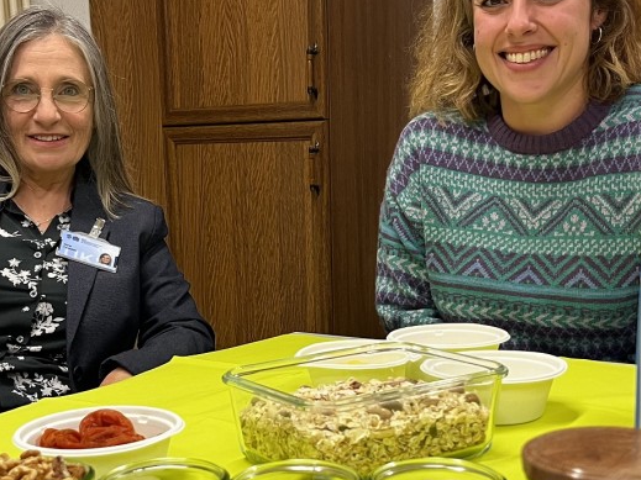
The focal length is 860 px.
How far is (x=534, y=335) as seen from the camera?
61.9 inches

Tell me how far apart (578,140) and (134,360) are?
0.90m

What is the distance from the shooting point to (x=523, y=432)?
1.04m

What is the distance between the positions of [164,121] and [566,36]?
2143 mm

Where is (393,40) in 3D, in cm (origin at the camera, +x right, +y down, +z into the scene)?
(28, -76, 326)

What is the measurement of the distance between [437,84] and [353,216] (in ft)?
4.68

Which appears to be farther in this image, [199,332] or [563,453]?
[199,332]

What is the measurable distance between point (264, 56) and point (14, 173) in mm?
1457

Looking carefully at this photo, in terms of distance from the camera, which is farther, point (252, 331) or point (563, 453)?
point (252, 331)

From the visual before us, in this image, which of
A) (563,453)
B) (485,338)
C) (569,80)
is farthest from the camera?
(569,80)

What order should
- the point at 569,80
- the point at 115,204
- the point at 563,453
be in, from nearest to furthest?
1. the point at 563,453
2. the point at 569,80
3. the point at 115,204

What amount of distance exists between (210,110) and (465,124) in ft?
5.75

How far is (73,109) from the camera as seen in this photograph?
5.95 ft

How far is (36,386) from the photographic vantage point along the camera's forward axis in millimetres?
1700

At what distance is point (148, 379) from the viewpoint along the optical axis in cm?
136

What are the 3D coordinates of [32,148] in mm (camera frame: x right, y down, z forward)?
(-599, -190, 1790)

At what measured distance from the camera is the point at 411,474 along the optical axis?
721 mm

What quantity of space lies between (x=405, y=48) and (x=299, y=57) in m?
0.51

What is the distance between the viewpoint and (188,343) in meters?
1.74

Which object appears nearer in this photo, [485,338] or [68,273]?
[485,338]

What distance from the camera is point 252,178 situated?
320 centimetres

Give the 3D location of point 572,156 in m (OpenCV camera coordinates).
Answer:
(0.45, -0.15, 1.54)

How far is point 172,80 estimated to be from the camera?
11.0 feet
